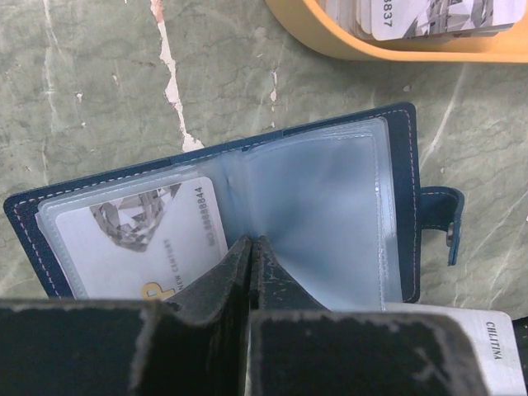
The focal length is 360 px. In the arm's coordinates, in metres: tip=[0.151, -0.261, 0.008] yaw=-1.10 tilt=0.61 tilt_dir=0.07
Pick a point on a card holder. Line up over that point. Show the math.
Card holder: at (316, 181)
Where the gripper would land: (250, 237)
Error right in the image: about 0.021 m
Error up in the image: about 0.028 m
Image right, in the arm's axes = (cos(yaw), sin(yaw)) = (cos(-1.10), sin(-1.10)) = (0.454, -0.891)
Image up, in the arm's axes = (-sin(yaw), cos(yaw)) = (0.891, 0.454)
Move = error right * image right + error up * image up = 0.021 * (0.454, -0.891) + 0.028 * (0.891, 0.454) = (0.034, -0.006) m
Target = tip + move = (0.151, -0.261) + (0.034, -0.006) = (0.185, -0.267) m
Length of the move = sqrt(0.034^2 + (-0.006)^2) = 0.035 m
Lined up before moving (within 0.02 m)? 0.035 >= 0.02, so no
